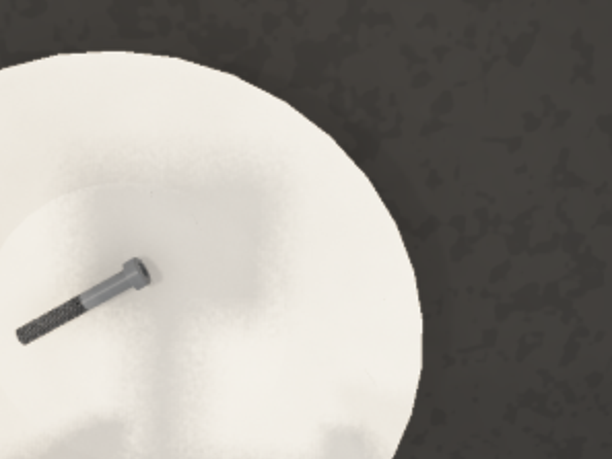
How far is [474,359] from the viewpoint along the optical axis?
224mm

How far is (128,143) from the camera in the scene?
7.58 inches

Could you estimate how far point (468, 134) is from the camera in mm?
208

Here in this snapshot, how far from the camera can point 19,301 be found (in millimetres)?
207

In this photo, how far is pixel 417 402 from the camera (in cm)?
22.7
